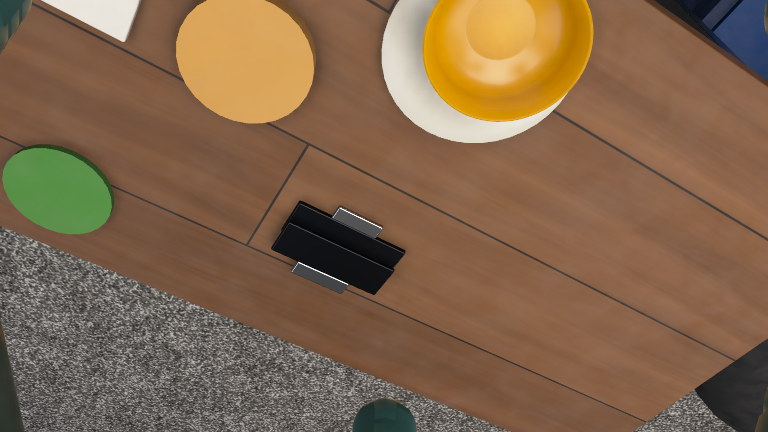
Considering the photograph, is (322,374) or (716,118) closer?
(716,118)

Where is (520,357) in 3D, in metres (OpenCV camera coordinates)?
(0.158, 0.164, 0.742)

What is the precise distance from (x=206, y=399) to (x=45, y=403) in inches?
21.67

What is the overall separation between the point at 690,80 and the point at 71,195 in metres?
0.563

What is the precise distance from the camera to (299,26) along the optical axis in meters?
0.493

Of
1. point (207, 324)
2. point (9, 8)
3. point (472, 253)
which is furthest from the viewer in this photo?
point (207, 324)

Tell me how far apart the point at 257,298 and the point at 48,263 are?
1321 mm

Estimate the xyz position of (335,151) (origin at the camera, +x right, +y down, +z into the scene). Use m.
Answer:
(-0.044, -0.058, 0.579)

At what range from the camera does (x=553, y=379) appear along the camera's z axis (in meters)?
0.765

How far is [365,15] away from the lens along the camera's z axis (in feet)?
1.650

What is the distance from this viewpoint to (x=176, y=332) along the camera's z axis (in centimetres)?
191.5

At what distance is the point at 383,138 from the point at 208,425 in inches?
74.98

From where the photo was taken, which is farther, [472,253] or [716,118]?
[472,253]

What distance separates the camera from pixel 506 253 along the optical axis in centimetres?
64.7

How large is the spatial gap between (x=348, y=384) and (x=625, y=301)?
4.847 ft

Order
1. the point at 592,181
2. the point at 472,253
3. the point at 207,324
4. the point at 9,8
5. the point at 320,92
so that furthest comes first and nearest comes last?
the point at 207,324 > the point at 472,253 > the point at 592,181 > the point at 320,92 > the point at 9,8

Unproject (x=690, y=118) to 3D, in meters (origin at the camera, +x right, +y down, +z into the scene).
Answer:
(0.263, -0.084, 0.550)

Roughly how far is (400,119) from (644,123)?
21.1 cm

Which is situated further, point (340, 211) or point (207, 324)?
point (207, 324)

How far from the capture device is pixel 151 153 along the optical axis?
0.586 m

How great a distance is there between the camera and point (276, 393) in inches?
81.89

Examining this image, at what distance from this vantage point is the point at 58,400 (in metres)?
2.133

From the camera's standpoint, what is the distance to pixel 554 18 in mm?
475
